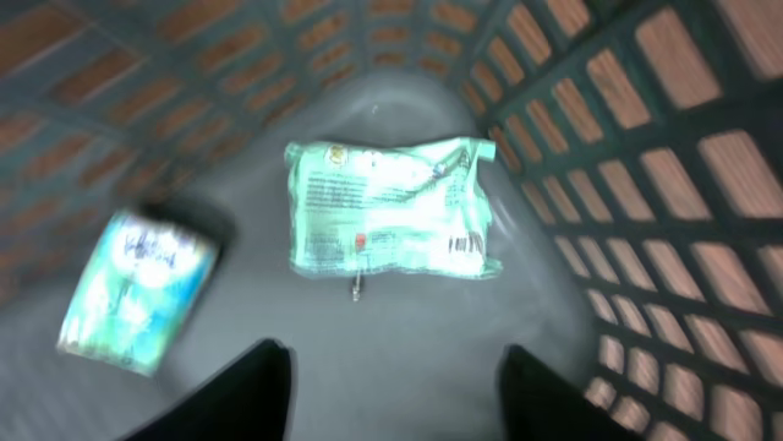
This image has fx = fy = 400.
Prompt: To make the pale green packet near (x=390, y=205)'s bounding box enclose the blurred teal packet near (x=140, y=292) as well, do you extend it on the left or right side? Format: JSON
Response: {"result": "left"}

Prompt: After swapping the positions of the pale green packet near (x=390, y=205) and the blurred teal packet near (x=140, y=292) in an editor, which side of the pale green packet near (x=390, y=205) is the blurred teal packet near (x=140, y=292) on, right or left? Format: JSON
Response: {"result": "right"}

